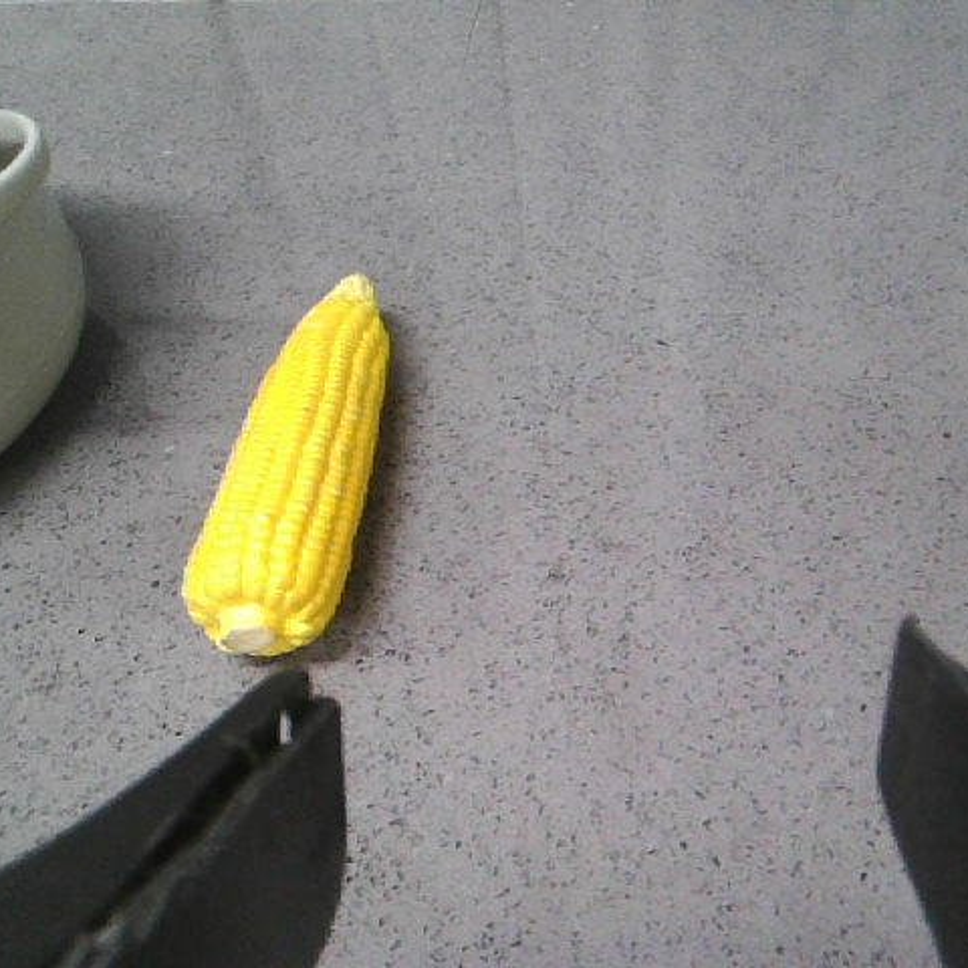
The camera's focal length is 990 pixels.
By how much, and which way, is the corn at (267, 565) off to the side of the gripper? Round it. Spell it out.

Four inches left

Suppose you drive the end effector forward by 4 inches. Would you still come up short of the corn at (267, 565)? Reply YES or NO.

YES

